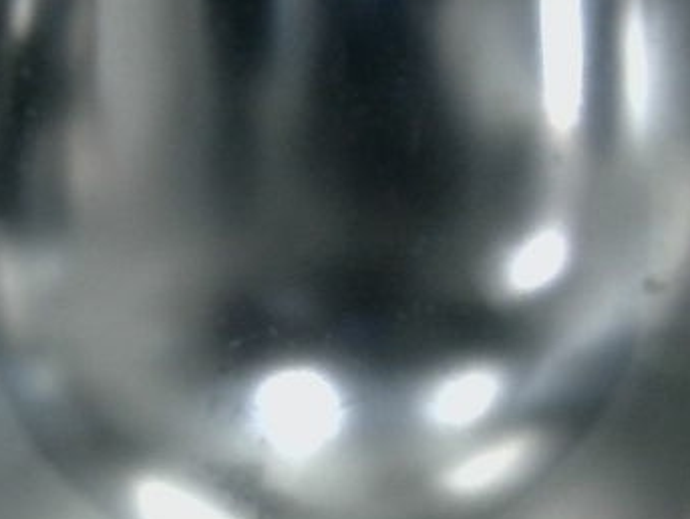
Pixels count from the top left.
Q: What's the camera depth reading for the spot at pixel (439, 359)?
A: Approximately 12.8 cm
Q: Depth of the spot at pixel (95, 316) from the viewer?
A: Approximately 12.0 cm
Q: Give me the direct distance from the spot at pixel (409, 326) to the spot at pixel (441, 393).
A: Approximately 1.0 cm
